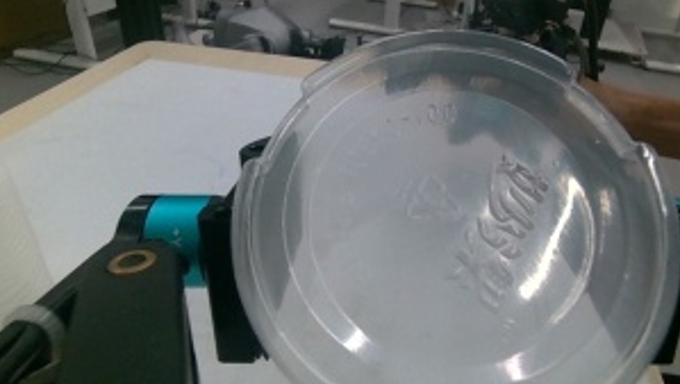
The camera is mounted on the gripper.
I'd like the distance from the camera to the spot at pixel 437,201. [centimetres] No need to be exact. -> 8 centimetres
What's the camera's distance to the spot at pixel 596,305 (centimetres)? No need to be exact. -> 7 centimetres
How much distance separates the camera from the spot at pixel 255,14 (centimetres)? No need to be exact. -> 201 centimetres
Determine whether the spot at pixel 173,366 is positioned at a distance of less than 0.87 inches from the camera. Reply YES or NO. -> NO
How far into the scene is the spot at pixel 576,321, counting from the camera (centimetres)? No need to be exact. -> 7 centimetres
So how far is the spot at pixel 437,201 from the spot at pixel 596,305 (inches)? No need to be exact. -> 1 inch
